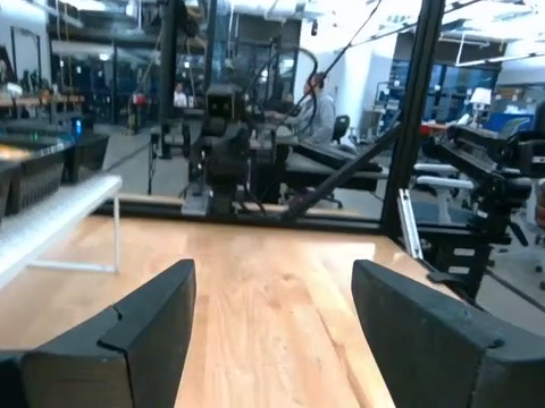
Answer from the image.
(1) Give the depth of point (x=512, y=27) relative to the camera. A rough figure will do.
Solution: 4.2 m
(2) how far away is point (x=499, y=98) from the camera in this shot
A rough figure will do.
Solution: 4.4 m
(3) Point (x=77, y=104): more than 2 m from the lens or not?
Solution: Yes
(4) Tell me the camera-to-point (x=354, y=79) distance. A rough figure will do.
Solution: 4.0 m
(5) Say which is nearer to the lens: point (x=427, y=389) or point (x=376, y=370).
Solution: Point (x=427, y=389)
